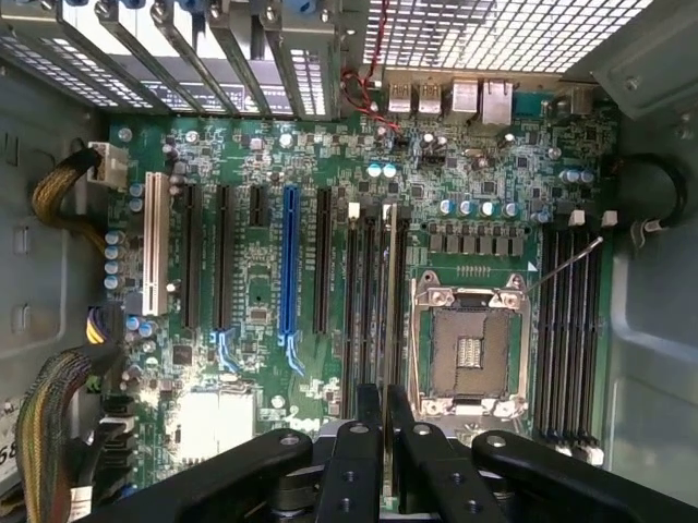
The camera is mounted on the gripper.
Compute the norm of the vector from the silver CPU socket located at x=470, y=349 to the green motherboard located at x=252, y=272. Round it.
approximately 15 cm
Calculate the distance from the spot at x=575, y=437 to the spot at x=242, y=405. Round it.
approximately 21 cm
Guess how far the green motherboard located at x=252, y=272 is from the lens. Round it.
approximately 27 cm
